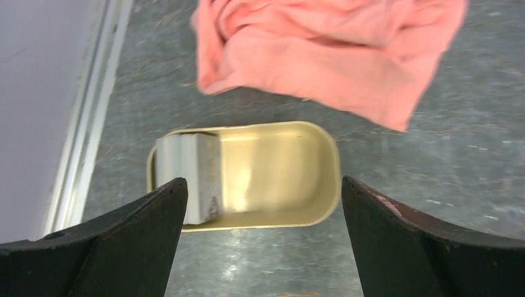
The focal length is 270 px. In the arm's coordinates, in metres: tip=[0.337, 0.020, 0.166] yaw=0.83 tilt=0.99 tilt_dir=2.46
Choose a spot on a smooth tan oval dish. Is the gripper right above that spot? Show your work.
Smooth tan oval dish: pixel (281, 171)
Going straight down, the gripper lands at: (275, 179)
Gap right in the picture ~ 0.007 m
Gap up in the picture ~ 0.009 m
Picture right, in the arm's axes = (cos(yaw), sin(yaw)) = (cos(0.83), sin(0.83)) = (0.675, 0.738)
Picture up, in the arm's axes = (-sin(yaw), cos(yaw)) = (-0.738, 0.675)
Move = gap right * picture right + gap up * picture up = 0.007 * (0.675, 0.738) + 0.009 * (-0.738, 0.675) = (-0.002, 0.011) m
New position = tip + move = (0.337, 0.020) + (-0.002, 0.011) = (0.335, 0.031) m
Distance to move = sqrt((-0.002)**2 + 0.011**2) = 0.011 m
Lined up (within 0.02 m)? 0.011 < 0.02, so yes
